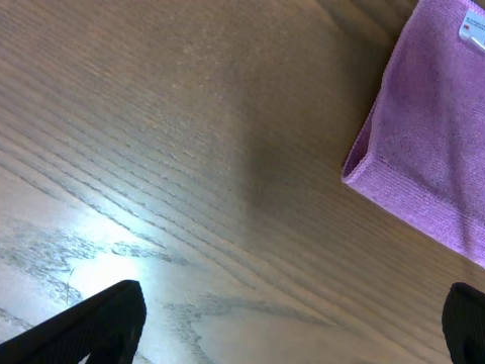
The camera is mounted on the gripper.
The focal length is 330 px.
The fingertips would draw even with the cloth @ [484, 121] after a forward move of 14.5 cm.
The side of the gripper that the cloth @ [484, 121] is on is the right.
